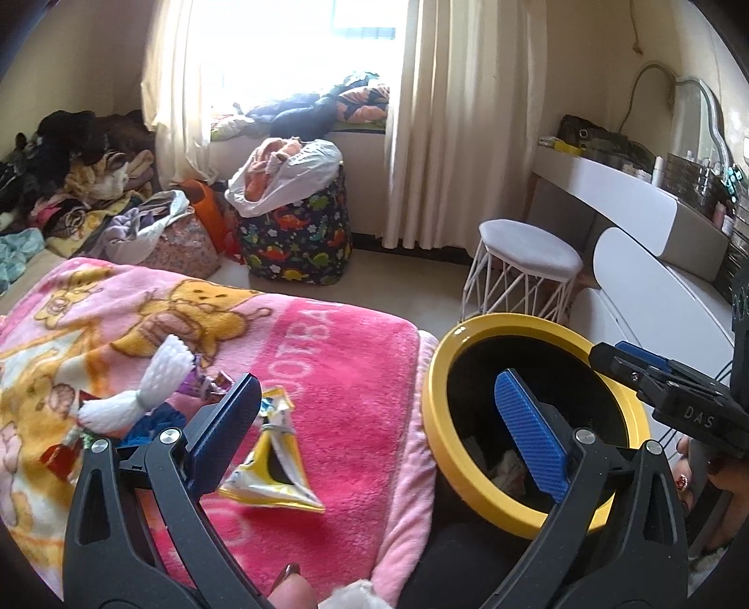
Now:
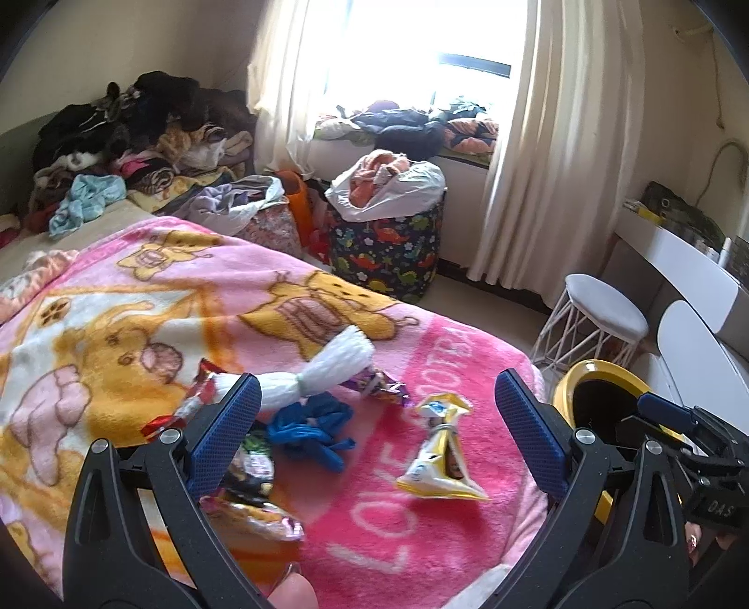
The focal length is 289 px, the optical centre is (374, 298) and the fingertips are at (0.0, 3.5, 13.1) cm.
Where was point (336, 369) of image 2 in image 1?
[157, 381]
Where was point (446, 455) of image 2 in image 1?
[270, 458]
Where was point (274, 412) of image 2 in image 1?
[128, 428]
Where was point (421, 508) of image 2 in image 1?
[253, 517]
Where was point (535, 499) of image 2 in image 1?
[411, 498]
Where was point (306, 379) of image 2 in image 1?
[141, 394]
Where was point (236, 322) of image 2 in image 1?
[108, 350]
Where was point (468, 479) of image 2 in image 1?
[300, 485]
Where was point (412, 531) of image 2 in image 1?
[245, 540]
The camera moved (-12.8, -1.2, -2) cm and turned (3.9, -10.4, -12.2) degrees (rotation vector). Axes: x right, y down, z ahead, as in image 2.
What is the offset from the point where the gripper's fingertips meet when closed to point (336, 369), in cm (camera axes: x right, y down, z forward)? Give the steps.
Same point in image 1: (157, 381)
Lens distortion: too large to triangulate
Depth by eye ≈ 23.3 cm
Right of the camera ≈ -3.2 cm
Down from the camera ≈ 5.9 cm
Offset = (right, down, depth) - fingertips = (-3.2, 5.9, 23.3) - (0.0, 3.5, 13.1) = (-3.2, 2.4, 10.2) cm
Would closing now pinch that exact spot? no
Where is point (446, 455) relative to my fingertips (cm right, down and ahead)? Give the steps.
Same point in image 1: (270, 458)
Lens distortion: too large to triangulate
Depth by eye ≈ 20.7 cm
Right of the camera ≈ 5.9 cm
Down from the camera ≈ 12.9 cm
Offset = (right, down, depth) - fingertips = (5.9, 12.9, 20.7) - (0.0, 3.5, 13.1) = (5.9, 9.4, 7.6) cm
Would closing now pinch that exact spot? no
